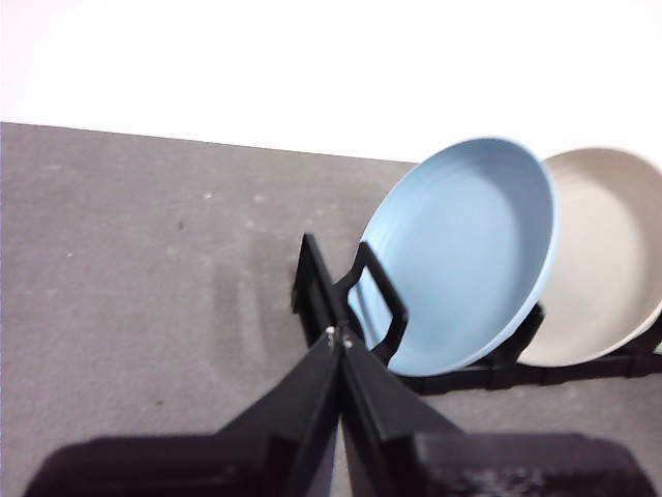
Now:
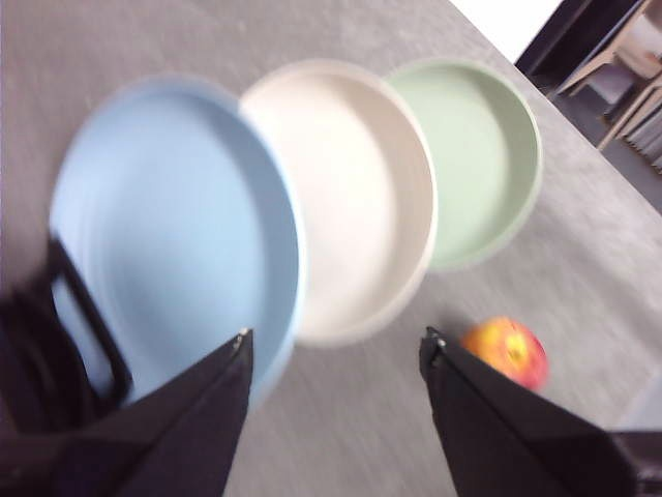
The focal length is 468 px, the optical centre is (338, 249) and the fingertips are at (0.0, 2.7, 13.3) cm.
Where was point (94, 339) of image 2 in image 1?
[385, 301]
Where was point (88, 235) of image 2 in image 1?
[386, 243]
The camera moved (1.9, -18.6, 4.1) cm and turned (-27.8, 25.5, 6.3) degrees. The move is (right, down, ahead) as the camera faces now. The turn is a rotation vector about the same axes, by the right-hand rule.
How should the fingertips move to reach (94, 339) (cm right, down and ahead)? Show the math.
In image 1: (385, 301)
Lens distortion: small
Corrected for the turn = (385, 301) rotated by (27.8, -25.5, -6.3) degrees = (153, 64)
Shift in y = 64 − 339 = -275 px
Pixels from centre = 64 − 249 = -185 px
Depth = (focal length × move down − pixels from centre × move ahead) ÷ shift = (468 × (-18.6) − (-185) × 4.1) ÷ (-275) = (-8704.8 − (-758.5)) ÷ (-275) = -7946.3 ÷ (-275) = 28.9 cm
Right of the camera ≈ -14.9 cm
Down from the camera ≈ 5.5 cm
From the fingertips = (right, down, depth) − fingertips = (-14.9, 5.5, 28.9) − (0.0, 2.7, 13.3) = (-14.9, 2.8, 15.6) cm
Between the fingers? no
